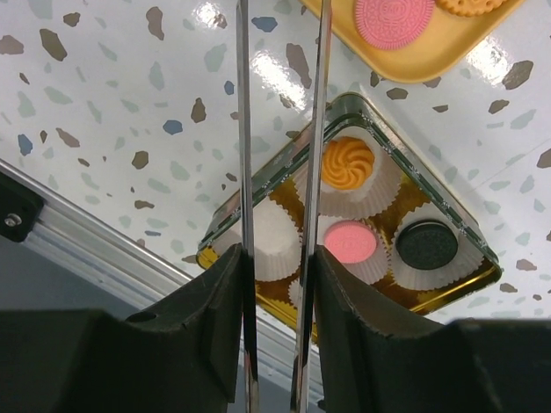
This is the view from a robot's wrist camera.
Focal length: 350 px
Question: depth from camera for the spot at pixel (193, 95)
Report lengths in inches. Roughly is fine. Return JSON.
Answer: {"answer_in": 10}

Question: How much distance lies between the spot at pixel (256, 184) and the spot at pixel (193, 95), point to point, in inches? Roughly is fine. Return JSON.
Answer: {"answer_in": 3}

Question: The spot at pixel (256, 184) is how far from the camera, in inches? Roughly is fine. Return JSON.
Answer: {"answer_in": 10}

